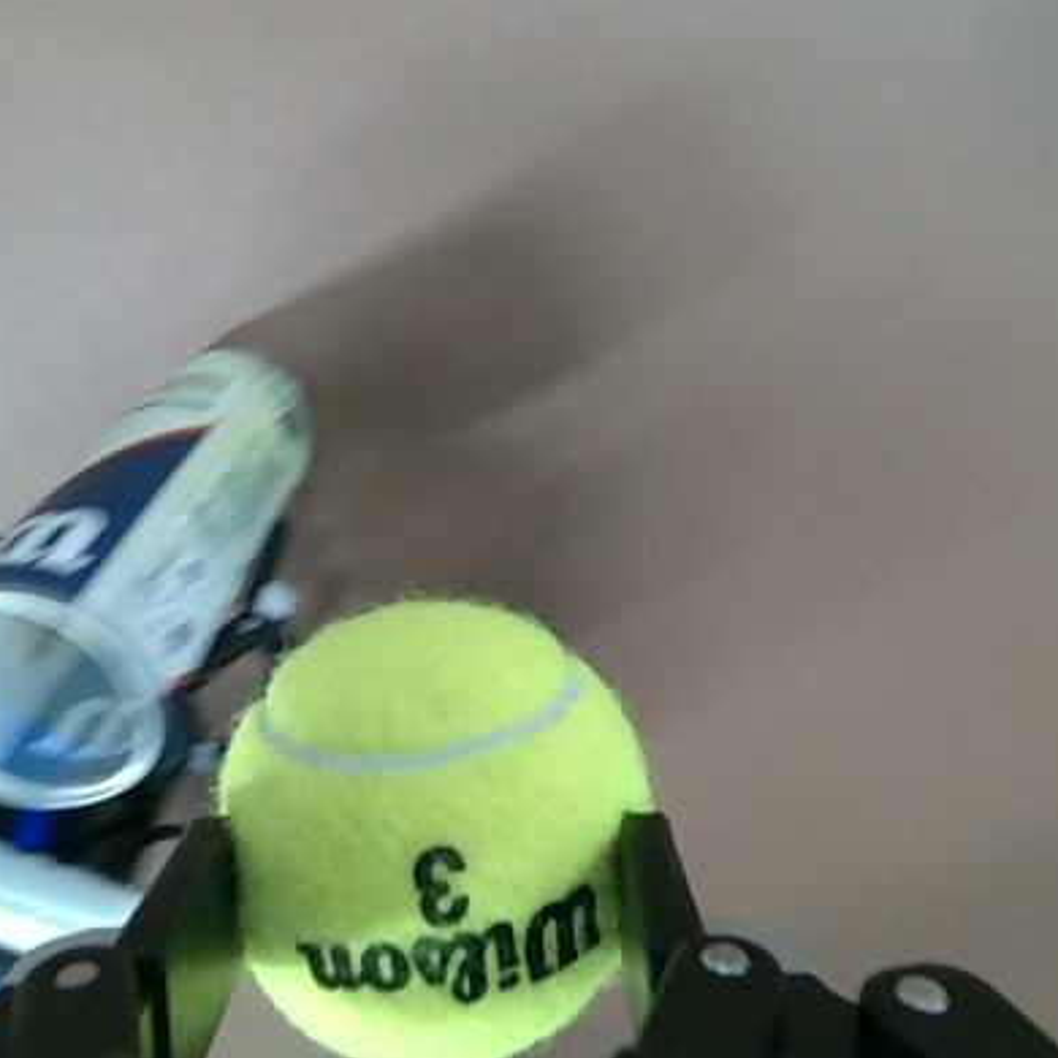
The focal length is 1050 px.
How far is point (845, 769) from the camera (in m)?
0.530
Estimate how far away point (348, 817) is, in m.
0.137
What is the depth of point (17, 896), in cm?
29.4
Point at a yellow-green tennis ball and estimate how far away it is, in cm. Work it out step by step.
Pixel: (432, 831)
Opposite edges: (236, 873), (652, 795)
Apparent size = sqrt((652 - 236)^2 + (873 - 795)^2) = 423 px
Real size: about 6.0 cm
Depth = focal length * real size / apparent size = 1050 * 6.0 / 423 = 14.9 cm
